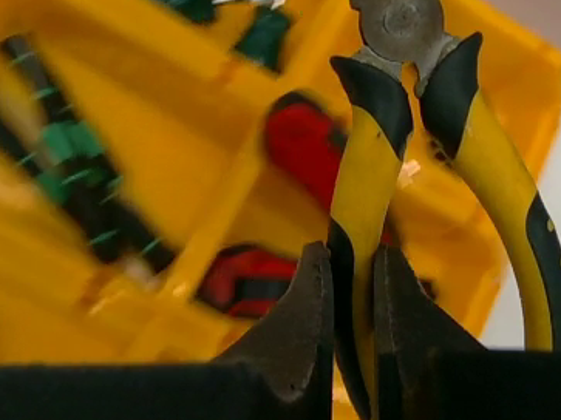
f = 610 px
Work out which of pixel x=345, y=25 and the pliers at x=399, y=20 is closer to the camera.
pliers at x=399, y=20
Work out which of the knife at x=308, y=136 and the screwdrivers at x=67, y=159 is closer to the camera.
knife
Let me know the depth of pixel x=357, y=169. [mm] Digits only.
135
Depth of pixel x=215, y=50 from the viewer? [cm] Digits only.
30.2
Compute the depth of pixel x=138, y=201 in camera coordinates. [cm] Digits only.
35.6
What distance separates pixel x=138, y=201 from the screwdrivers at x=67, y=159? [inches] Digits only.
1.8
